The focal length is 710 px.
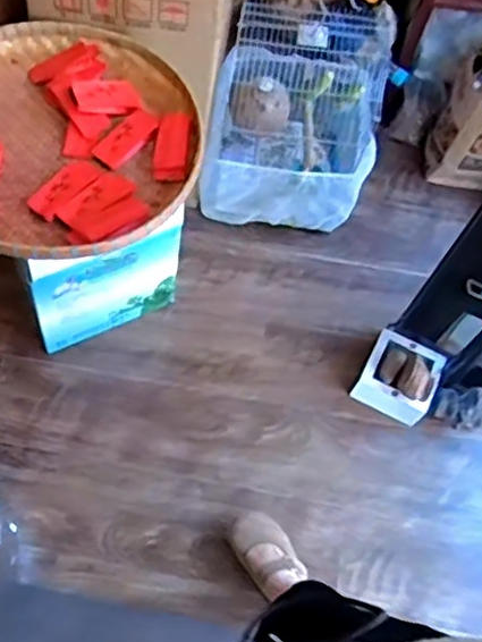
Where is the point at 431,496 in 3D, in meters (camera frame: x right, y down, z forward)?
(0.364, 0.343, 1.466)

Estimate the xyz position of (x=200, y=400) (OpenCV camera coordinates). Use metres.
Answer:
(-0.091, 0.172, 1.530)

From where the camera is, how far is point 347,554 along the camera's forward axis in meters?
1.402

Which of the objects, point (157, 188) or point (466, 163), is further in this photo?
point (466, 163)

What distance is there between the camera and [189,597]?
4.343 ft

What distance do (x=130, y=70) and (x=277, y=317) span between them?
0.604m

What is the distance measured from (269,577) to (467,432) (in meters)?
0.538

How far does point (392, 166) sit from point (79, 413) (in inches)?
39.34

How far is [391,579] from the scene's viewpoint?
1402mm

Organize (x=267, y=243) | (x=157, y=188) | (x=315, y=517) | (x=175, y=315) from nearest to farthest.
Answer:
(x=157, y=188) < (x=315, y=517) < (x=175, y=315) < (x=267, y=243)

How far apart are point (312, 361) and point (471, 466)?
0.376 metres

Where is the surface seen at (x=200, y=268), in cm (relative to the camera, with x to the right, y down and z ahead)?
(-9.7, -12.1, 163.5)

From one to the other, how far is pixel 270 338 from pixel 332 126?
0.511m

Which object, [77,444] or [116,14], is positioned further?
[77,444]

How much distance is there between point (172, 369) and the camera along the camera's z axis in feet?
5.022

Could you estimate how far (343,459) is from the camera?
1456 mm

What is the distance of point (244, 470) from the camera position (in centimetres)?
144.4

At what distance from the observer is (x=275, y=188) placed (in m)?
1.625

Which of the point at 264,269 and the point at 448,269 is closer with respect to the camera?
the point at 448,269

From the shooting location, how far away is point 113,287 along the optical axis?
4.586 feet

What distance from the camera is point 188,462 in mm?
1429

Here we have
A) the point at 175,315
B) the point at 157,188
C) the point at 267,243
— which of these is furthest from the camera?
the point at 267,243

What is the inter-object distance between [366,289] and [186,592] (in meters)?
0.769
